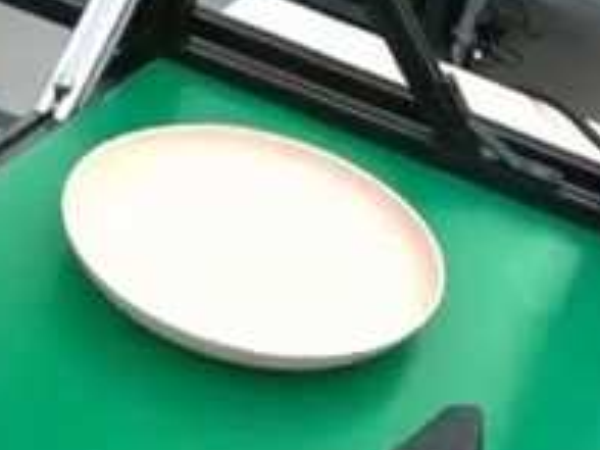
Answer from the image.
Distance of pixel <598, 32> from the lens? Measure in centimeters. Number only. 305.7
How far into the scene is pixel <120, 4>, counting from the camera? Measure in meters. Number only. 0.614
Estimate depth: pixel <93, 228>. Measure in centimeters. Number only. 49.4
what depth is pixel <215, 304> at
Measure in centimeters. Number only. 48.2
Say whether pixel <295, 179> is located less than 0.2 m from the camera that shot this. No
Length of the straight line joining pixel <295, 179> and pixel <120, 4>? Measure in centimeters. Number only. 14.9
